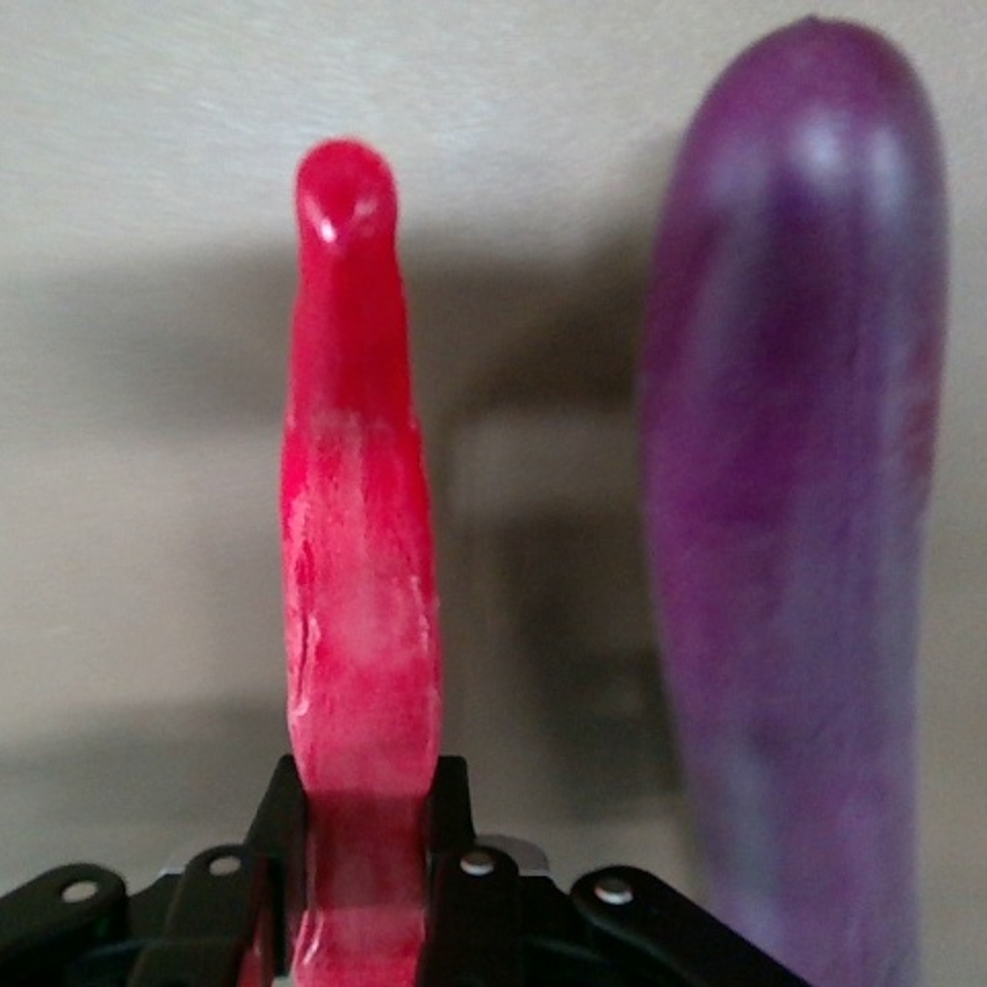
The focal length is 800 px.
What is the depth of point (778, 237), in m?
0.100
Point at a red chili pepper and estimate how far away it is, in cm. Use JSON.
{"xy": [356, 513], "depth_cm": 11.0}
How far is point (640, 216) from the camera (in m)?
0.132
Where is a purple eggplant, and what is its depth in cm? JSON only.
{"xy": [798, 272], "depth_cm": 10.1}
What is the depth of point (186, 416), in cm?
14.3
